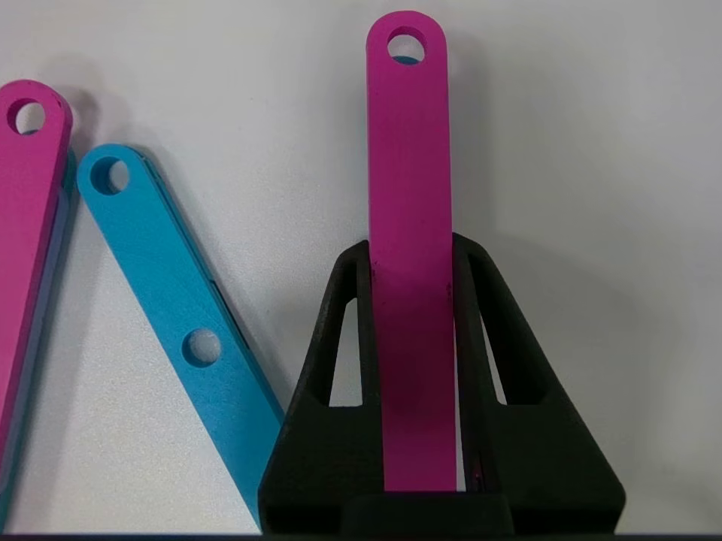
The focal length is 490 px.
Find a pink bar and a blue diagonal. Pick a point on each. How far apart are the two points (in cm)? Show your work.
Pink bar: pixel (410, 151), depth ≈ 11.8 cm
Blue diagonal: pixel (179, 300), depth ≈ 12.5 cm
Offset across the image ≈ 6.9 cm
Depth offset = 12.5 - 11.8 = 0.7 cm
Total distance = sqrt(offset across the image^2 + depth offset^2) = sqrt(6.9^2 + 0.7^2) = 6.9 cm
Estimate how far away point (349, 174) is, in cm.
13.3
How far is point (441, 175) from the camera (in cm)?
11.8
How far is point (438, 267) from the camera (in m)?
0.117
